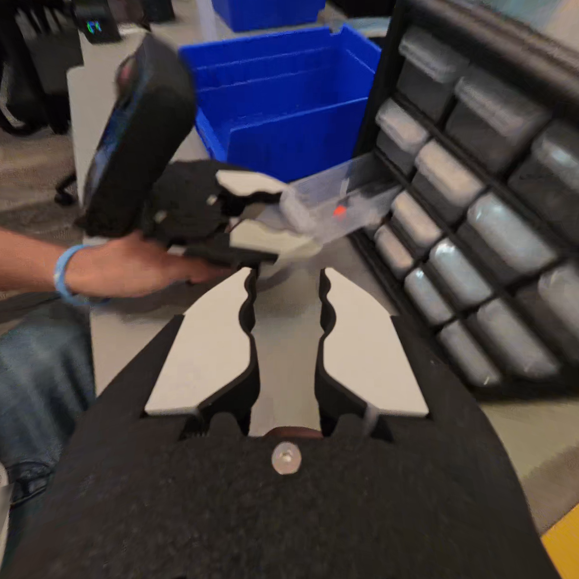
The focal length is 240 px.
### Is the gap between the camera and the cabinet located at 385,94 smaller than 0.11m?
no

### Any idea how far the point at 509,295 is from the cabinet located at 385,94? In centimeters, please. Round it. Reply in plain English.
As the crow flies, the point at 509,295 to the cabinet located at 385,94 is 19cm.

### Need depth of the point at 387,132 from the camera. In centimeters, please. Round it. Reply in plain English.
The estimated depth of the point at 387,132 from the camera is 21cm.

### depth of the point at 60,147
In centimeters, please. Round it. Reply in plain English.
The estimated depth of the point at 60,147 from the camera is 143cm.

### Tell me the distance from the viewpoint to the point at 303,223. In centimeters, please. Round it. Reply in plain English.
The range from the camera to the point at 303,223 is 22cm.

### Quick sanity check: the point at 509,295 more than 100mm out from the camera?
yes

